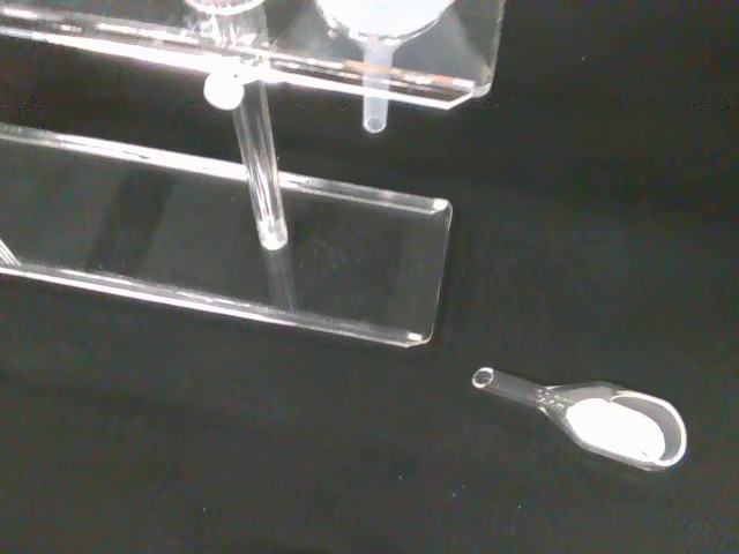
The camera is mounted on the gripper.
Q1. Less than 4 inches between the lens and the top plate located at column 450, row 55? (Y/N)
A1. N

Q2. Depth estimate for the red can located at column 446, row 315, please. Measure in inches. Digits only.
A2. not visible

